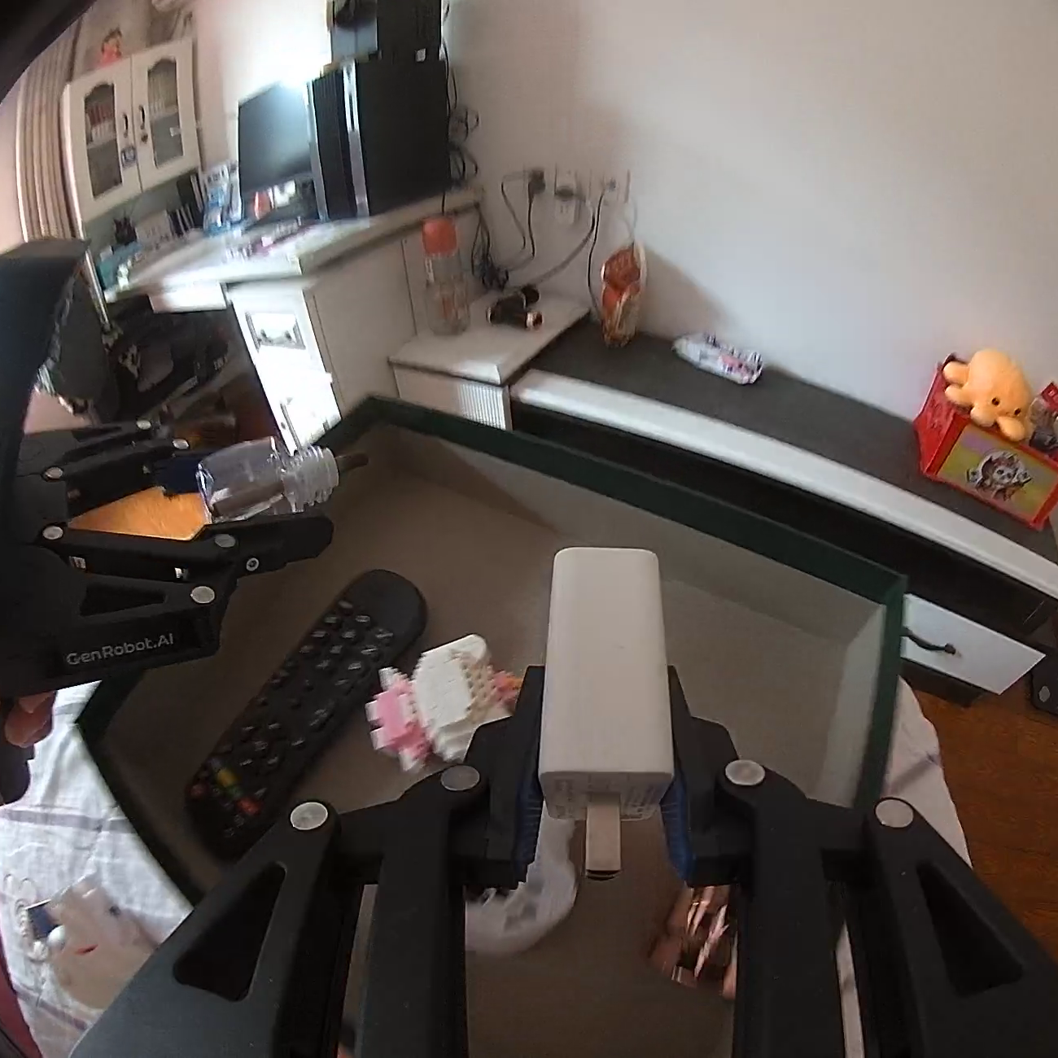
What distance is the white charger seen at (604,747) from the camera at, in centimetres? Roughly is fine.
~8 centimetres

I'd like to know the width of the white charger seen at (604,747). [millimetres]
~22 millimetres

